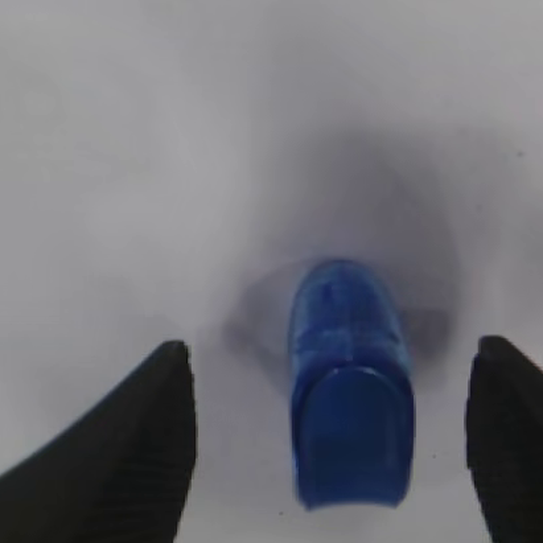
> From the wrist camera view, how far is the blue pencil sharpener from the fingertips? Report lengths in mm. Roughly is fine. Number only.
25
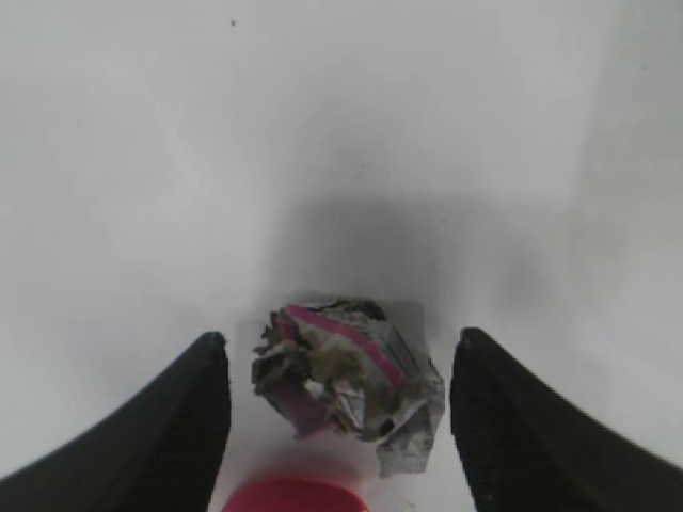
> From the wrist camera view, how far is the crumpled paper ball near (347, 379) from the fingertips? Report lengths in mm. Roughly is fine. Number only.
17
